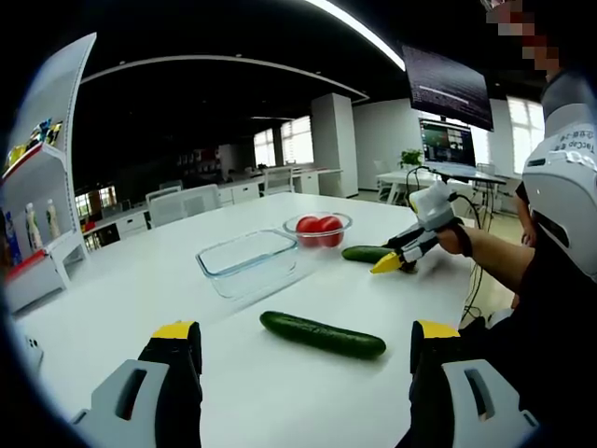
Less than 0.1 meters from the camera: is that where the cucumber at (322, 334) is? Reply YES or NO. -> NO.
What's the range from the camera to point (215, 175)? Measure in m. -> 4.0 meters.
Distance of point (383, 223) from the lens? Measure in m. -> 0.6 meters.
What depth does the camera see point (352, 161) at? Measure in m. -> 4.2 meters.
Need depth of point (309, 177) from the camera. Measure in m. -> 3.2 meters.
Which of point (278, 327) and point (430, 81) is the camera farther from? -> Point (430, 81).
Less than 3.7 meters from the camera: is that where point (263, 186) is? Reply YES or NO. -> YES.
